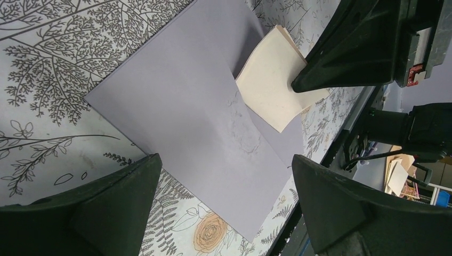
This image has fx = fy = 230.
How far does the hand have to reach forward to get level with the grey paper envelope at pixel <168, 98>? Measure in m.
0.03 meters
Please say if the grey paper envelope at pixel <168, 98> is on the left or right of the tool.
left
